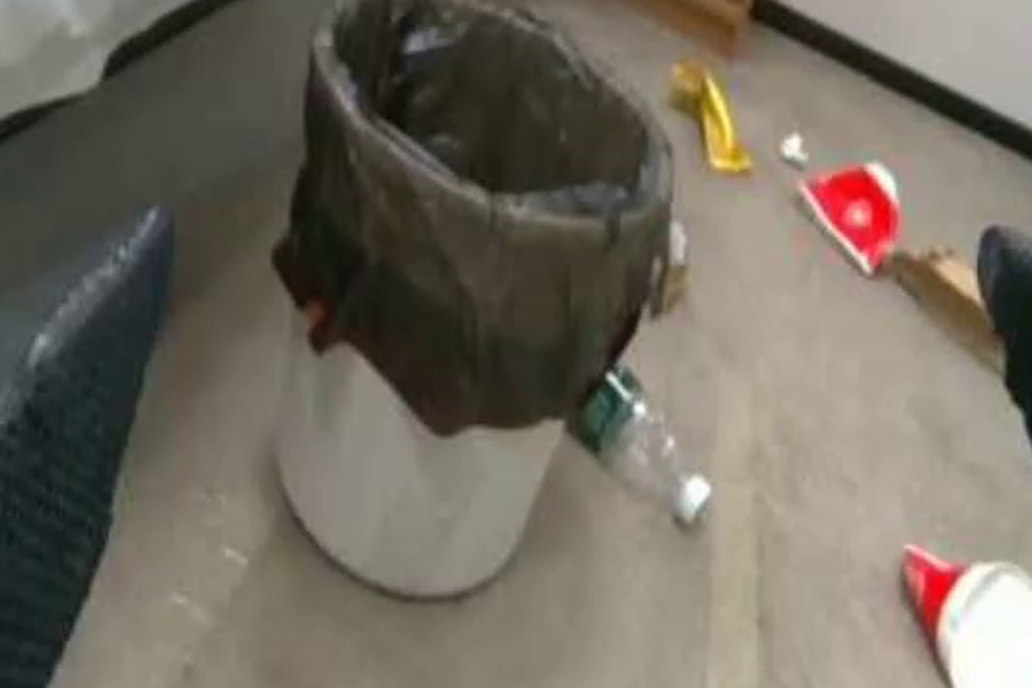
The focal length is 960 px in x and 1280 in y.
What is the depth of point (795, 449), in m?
0.95
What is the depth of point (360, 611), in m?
0.63
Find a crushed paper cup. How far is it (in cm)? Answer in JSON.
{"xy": [986, 613], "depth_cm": 78.0}
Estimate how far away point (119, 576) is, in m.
0.58
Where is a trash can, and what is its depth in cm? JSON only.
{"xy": [469, 257], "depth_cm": 53.0}
